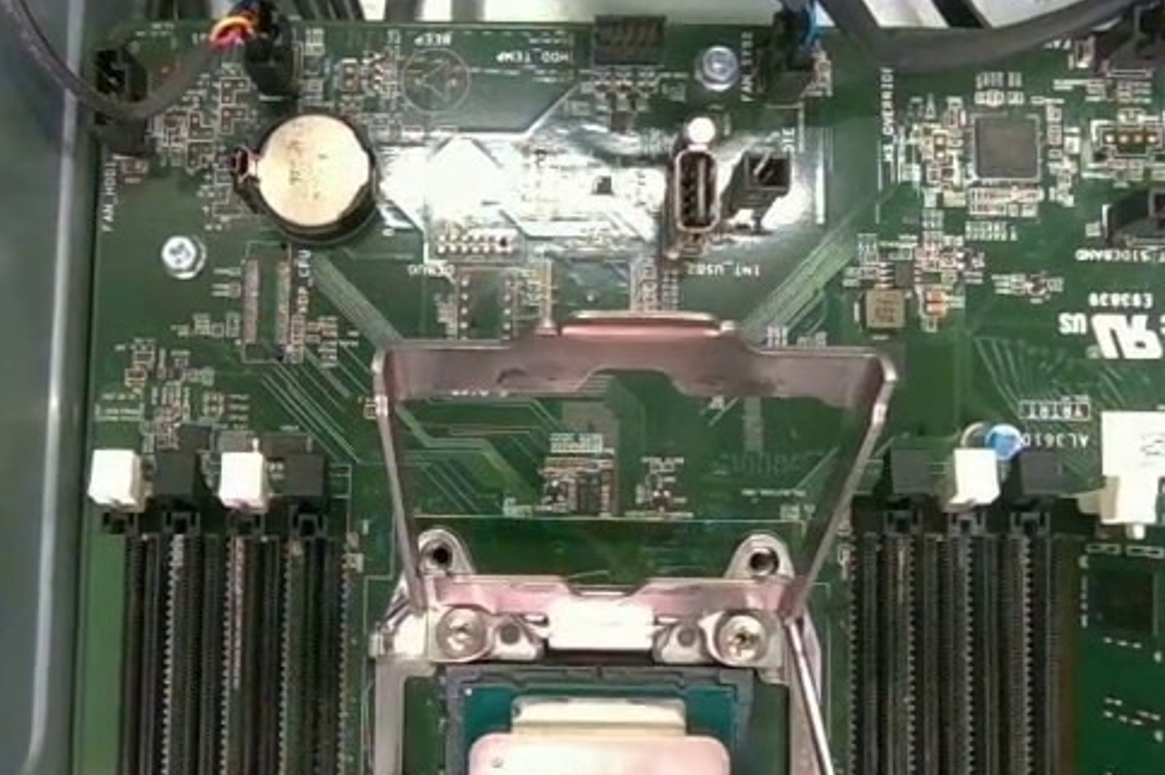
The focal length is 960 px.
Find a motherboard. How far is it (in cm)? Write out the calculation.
Pixel: (1019, 277)
Edge pixels: (687, 765), (724, 27)
Size in the image = √((724 - 687)² + (765 - 27)²) = 739 px
Physical size ≈ 12.9 cm
Depth = focal length · physical size / size in the image = 960 · 12.9 / 739 = 16.8 cm
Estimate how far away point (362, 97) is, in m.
0.17
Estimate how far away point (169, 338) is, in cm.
16.8
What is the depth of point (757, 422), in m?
0.17
